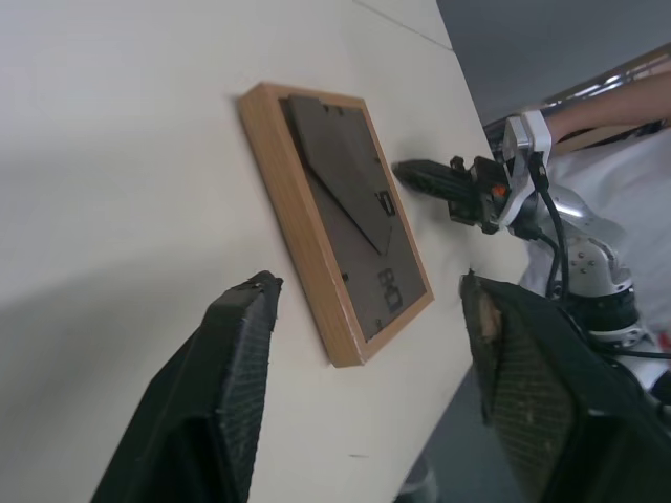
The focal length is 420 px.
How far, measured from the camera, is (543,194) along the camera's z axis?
0.321 meters

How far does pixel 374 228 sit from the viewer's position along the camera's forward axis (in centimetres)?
25.7

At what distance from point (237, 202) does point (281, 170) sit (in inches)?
1.12

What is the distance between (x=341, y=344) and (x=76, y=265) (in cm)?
13.1

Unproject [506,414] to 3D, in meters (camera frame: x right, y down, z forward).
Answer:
(0.033, 0.031, 0.078)

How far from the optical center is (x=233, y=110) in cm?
22.7

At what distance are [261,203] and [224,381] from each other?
17.1 centimetres

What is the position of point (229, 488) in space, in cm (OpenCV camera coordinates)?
(-1.7, 3.7, 6.5)

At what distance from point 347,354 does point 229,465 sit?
16.1 centimetres

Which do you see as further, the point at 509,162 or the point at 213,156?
the point at 509,162

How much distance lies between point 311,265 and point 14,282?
0.128 meters

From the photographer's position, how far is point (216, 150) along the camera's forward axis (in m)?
0.211

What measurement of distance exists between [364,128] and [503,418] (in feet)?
0.779

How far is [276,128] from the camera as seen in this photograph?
211 mm

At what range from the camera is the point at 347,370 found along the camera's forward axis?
0.245 metres

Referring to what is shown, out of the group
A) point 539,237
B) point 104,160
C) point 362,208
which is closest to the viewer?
point 104,160

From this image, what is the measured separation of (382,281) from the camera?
25.1 centimetres

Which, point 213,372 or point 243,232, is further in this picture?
point 243,232

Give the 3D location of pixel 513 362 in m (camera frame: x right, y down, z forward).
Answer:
(0.033, 0.020, 0.077)

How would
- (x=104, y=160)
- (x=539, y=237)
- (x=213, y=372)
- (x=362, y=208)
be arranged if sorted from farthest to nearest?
(x=539, y=237), (x=362, y=208), (x=104, y=160), (x=213, y=372)

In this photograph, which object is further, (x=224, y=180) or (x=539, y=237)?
(x=539, y=237)

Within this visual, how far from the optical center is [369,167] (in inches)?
10.80

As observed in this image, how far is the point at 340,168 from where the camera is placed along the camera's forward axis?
9.56 inches
